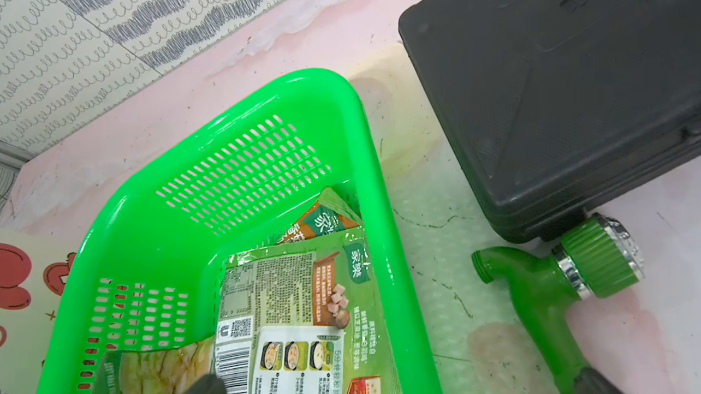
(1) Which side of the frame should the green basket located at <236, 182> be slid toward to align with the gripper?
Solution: right
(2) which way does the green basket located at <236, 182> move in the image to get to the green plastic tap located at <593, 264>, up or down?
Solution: down
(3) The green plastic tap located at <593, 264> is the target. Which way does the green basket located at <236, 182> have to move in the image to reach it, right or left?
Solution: right
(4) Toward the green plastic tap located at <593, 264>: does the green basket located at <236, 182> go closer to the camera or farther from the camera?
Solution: closer
